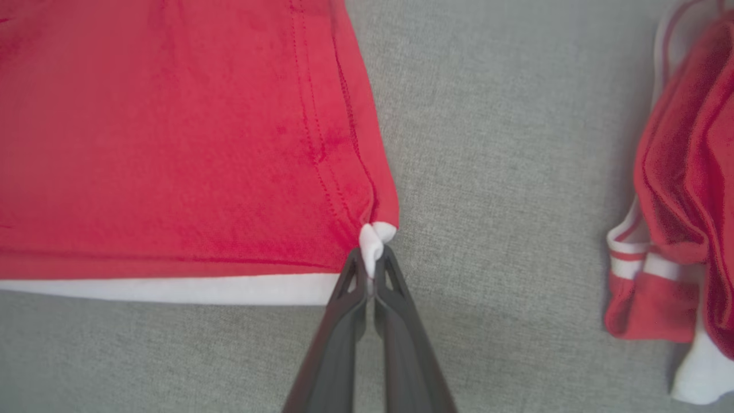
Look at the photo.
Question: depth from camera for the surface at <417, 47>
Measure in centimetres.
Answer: 13.6 centimetres

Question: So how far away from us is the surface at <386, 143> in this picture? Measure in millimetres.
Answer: 131 millimetres

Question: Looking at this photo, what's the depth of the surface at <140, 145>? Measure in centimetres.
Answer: 13.6 centimetres

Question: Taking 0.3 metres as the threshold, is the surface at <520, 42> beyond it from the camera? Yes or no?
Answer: no

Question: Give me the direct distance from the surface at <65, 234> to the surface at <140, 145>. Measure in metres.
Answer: 0.058 metres

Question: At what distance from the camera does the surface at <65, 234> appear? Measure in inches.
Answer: 5.2 inches

